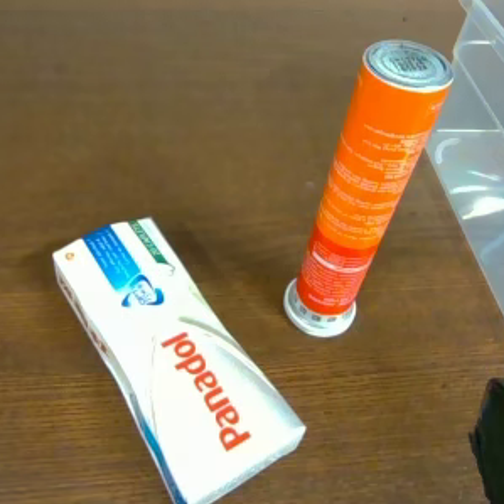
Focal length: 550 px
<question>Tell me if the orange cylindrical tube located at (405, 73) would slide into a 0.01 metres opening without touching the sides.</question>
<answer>no</answer>
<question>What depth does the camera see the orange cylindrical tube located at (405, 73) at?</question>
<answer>about 0.161 metres</answer>
